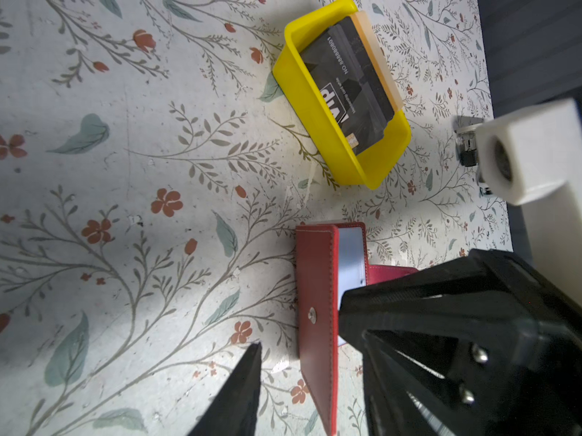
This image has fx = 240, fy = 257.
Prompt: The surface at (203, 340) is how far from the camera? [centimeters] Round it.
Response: From where the picture was taken, the surface at (203, 340) is about 16 centimeters away.

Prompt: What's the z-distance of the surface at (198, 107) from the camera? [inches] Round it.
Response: Looking through the camera, the surface at (198, 107) is about 7 inches away.

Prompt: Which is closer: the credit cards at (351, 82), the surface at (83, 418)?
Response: Between the credit cards at (351, 82) and the surface at (83, 418), the one that comes first in depth is the surface at (83, 418).

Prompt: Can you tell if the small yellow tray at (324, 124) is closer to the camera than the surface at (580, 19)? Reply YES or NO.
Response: YES

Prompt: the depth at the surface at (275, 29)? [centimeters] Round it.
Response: The surface at (275, 29) has a depth from the camera of 21 centimeters.

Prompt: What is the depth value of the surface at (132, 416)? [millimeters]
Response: Measured from the camera, the surface at (132, 416) is 141 millimeters away.

